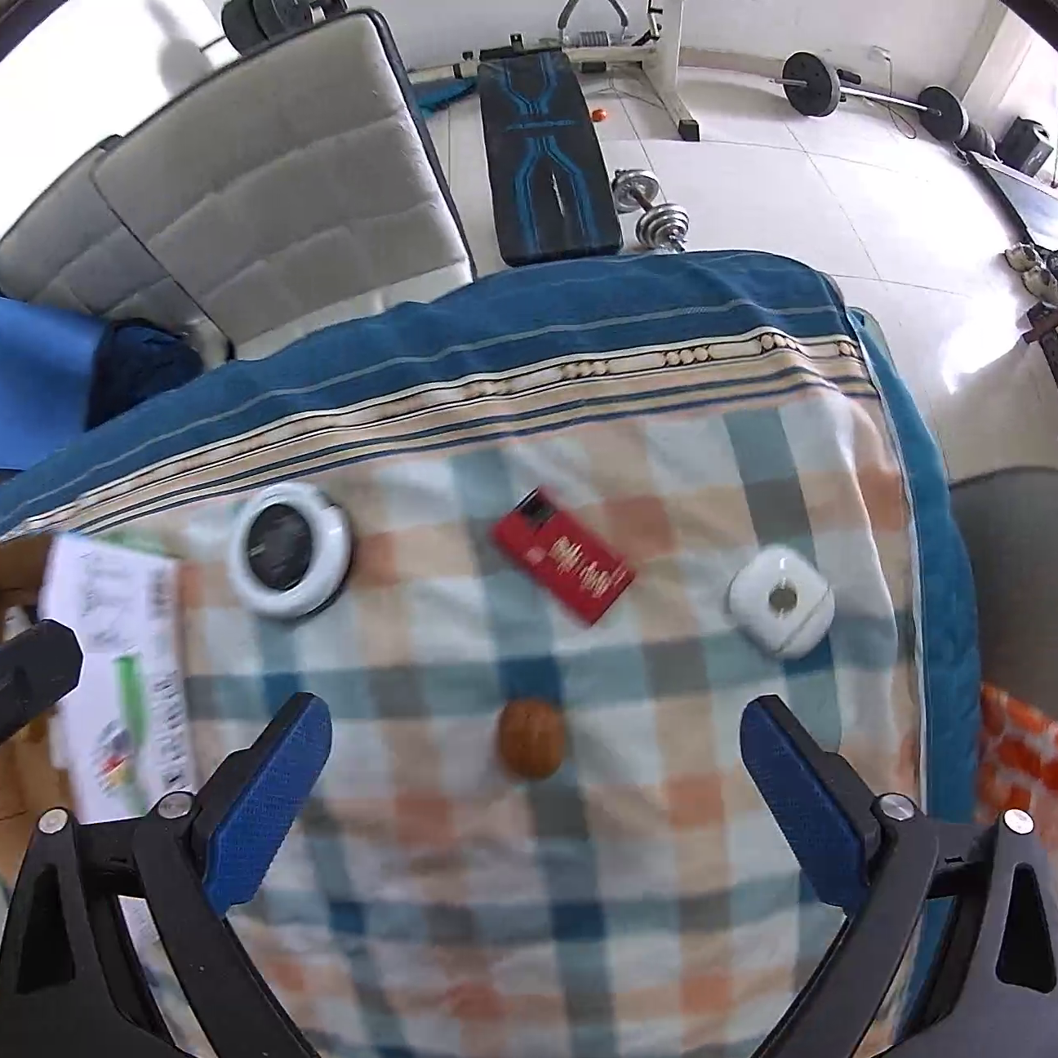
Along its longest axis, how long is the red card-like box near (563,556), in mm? Somewhere around 66 mm.
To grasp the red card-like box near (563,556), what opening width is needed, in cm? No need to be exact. 4 cm wide.
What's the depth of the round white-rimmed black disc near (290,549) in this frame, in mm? Estimated at 239 mm.
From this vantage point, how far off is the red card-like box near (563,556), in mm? 239 mm.
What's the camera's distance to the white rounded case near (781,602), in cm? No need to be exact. Approximately 22 cm.
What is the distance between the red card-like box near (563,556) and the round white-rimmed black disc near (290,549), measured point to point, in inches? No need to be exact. It comes to 6 in.
